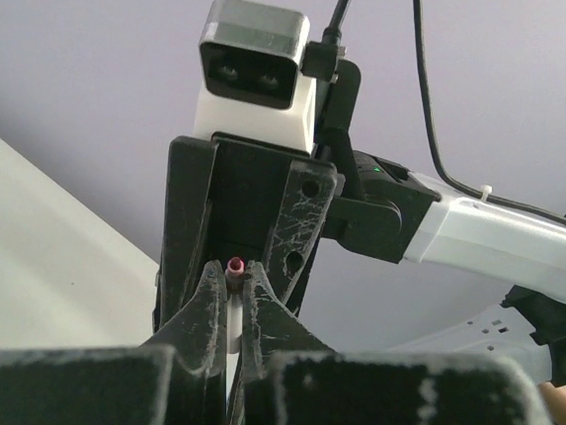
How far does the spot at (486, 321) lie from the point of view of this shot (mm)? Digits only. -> 414
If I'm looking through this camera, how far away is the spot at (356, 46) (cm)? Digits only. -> 62.3
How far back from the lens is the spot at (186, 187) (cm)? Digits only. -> 18.4
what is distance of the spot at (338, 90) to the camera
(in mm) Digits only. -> 265
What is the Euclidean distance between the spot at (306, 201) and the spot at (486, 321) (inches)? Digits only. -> 12.2
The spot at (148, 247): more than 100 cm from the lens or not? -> No.
